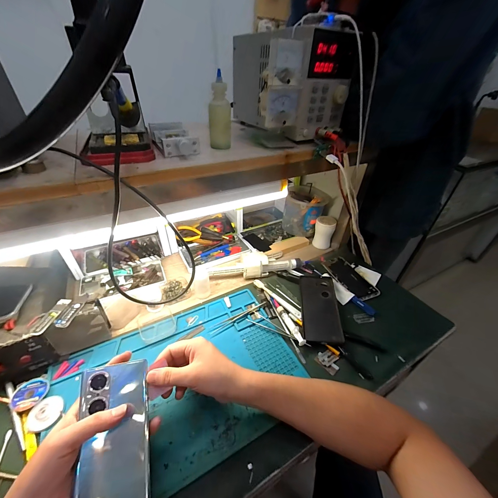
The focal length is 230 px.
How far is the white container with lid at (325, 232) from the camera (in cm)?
66.6
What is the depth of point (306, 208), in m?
0.65
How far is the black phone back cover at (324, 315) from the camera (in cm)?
49.2
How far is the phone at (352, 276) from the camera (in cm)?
58.0
